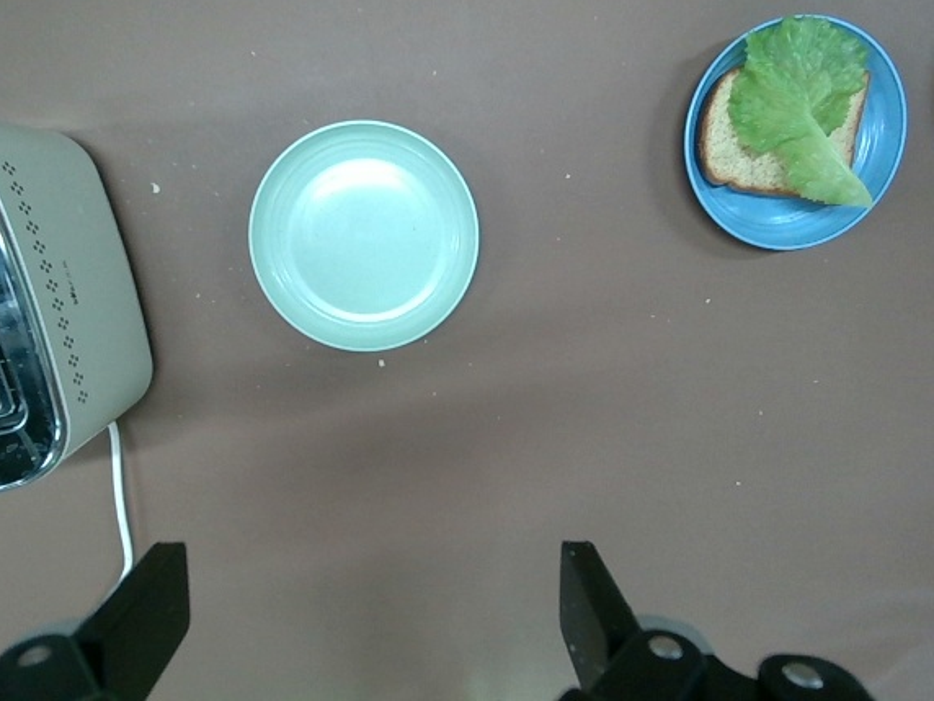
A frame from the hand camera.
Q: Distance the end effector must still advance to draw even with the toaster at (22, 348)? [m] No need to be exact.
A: The toaster at (22, 348): 0.23 metres.
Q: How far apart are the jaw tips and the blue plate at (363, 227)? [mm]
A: That's about 424 millimetres.
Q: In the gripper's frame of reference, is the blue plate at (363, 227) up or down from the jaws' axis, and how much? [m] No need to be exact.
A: Move the gripper 0.10 metres up.
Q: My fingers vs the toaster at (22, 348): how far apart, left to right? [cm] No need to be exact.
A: Best guess: 24 centimetres left.
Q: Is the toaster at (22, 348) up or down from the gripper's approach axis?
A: You'd move up.
